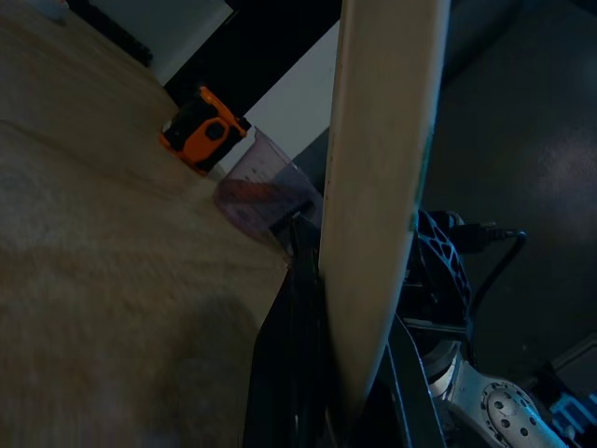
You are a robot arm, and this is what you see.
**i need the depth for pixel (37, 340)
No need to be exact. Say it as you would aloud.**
Six inches.

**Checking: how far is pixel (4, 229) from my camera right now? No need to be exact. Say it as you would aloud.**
Seven inches.

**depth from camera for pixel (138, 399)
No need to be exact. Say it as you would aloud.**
Seven inches.

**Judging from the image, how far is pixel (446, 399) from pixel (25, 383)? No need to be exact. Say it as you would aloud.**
Ten inches.

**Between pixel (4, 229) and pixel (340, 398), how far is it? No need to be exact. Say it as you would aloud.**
Eight inches.

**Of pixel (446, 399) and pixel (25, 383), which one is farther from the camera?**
Pixel (446, 399).

